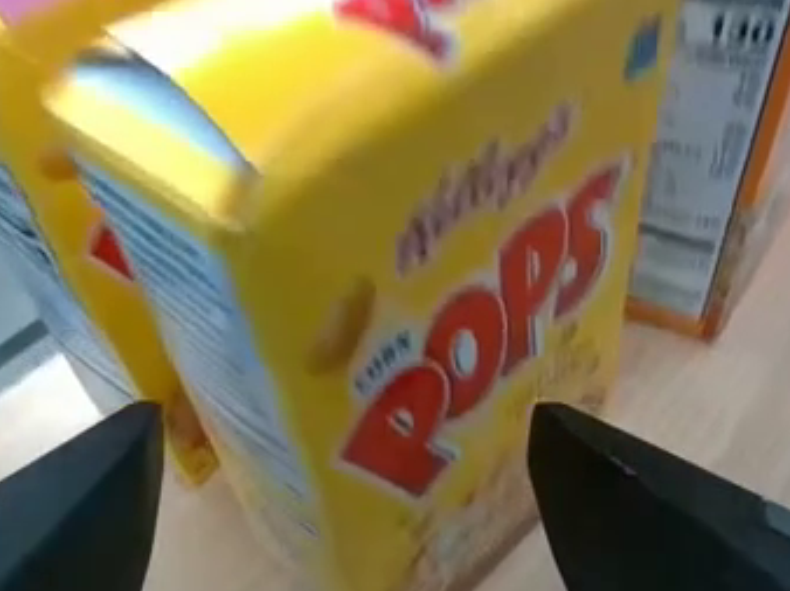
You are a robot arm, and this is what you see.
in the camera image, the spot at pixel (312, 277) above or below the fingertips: above
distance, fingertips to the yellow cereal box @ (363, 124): 5.1 centimetres
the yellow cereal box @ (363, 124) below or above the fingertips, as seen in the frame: above
